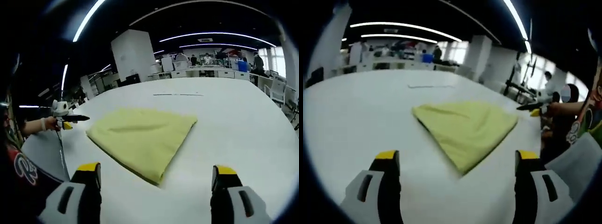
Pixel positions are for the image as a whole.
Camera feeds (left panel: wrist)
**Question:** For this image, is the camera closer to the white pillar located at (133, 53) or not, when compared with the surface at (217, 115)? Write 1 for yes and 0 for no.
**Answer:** 0

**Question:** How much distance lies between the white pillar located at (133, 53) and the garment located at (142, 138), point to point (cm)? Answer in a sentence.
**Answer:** The distance of the white pillar located at (133, 53) from the garment located at (142, 138) is about 298.1 cm.

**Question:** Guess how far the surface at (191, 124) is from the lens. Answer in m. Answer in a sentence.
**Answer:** Looking through the camera, the surface at (191, 124) is about 0.240 m away.

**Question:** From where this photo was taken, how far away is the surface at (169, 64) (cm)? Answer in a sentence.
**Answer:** The range from the camera to the surface at (169, 64) is 217.6 cm.

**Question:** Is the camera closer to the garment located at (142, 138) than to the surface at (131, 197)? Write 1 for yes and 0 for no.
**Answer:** 0

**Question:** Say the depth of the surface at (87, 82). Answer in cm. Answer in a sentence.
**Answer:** Along the camera's viewing axis, the surface at (87, 82) is 479.9 cm out.

